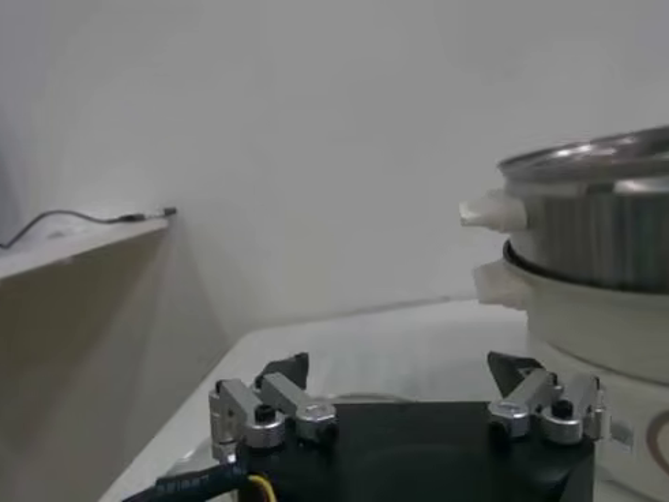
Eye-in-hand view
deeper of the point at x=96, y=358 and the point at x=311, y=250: the point at x=96, y=358
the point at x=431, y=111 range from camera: 66.5 centimeters
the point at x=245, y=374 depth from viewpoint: 60.9 centimeters
